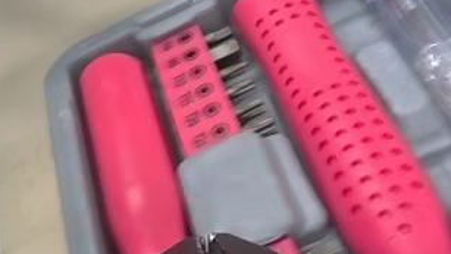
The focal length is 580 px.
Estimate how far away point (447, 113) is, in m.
0.137
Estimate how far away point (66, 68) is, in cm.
18.7
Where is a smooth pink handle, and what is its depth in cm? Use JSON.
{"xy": [385, 206], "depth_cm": 12.1}
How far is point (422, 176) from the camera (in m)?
0.124
